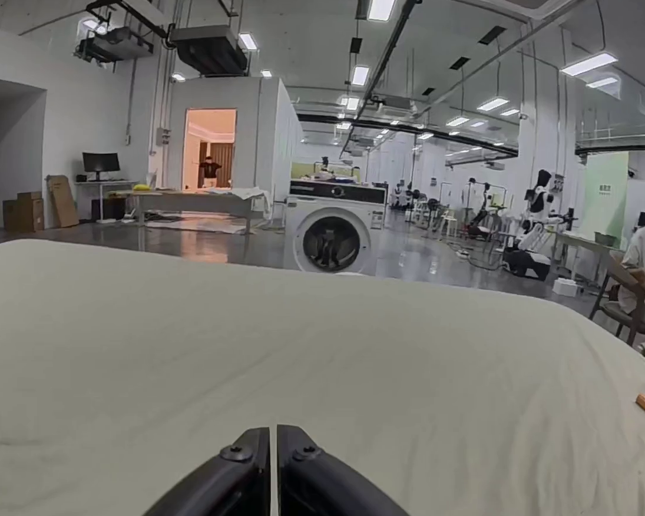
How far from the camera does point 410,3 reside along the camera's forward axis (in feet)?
12.210

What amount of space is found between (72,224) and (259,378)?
5733mm

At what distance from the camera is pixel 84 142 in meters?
4.728

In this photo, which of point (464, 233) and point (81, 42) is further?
point (464, 233)

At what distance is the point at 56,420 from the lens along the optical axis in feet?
0.758

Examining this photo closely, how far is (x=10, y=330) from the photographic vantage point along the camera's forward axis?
0.358m

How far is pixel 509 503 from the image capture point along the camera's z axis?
0.708 feet

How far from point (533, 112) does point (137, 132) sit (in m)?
7.961

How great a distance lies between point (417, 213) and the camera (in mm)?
7615

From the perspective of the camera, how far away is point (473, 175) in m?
7.604

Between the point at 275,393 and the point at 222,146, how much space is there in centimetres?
732.5

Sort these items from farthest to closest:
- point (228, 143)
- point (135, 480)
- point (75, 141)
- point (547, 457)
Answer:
point (228, 143), point (75, 141), point (547, 457), point (135, 480)

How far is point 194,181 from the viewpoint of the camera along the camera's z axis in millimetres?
7074

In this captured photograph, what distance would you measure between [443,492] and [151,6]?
5.498 metres

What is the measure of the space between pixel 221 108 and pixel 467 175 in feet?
19.096

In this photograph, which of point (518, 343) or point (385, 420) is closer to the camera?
point (385, 420)

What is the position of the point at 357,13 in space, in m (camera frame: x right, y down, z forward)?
(0.988, -5.687, 6.500)

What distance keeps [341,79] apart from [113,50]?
224.27 inches

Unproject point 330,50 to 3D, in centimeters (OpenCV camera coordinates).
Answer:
(36.0, -549.4, 784.7)

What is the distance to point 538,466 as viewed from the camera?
25.9 cm

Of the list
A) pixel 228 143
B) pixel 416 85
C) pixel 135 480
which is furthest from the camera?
pixel 416 85

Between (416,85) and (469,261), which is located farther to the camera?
(416,85)

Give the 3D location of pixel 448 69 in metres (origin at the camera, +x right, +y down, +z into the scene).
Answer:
(3.535, -5.136, 7.911)
